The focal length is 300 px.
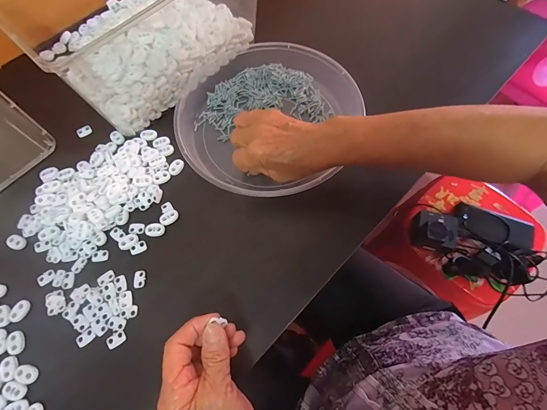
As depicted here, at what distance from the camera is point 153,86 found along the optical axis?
0.382m

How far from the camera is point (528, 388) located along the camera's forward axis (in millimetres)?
198

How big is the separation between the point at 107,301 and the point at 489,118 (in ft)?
1.344

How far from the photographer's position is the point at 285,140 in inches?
11.72

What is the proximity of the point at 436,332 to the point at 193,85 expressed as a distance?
46.6 cm

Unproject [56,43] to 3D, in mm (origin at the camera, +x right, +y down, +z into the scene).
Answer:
(-355, -265, 485)

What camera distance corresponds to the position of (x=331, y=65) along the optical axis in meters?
0.406

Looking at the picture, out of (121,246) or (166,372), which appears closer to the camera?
(166,372)

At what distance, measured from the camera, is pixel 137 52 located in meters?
0.388

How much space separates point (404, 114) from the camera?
27.7 centimetres

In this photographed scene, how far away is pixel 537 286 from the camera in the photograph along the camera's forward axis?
0.571 metres

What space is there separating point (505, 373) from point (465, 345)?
156mm

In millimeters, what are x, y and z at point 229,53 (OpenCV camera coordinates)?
(-66, -226, 441)

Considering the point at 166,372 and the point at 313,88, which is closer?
the point at 166,372

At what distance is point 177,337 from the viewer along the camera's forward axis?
0.816ft

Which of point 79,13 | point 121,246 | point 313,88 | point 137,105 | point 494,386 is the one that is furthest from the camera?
point 79,13

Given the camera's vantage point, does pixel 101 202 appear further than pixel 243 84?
No

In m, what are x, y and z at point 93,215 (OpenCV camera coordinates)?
(-0.211, 0.012, 0.347)

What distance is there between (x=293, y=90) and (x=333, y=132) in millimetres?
168

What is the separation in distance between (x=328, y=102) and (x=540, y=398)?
1.208 feet

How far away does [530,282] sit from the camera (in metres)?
0.577

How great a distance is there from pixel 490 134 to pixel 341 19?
45.0cm

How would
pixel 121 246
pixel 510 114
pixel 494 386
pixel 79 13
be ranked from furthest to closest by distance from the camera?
1. pixel 79 13
2. pixel 121 246
3. pixel 510 114
4. pixel 494 386
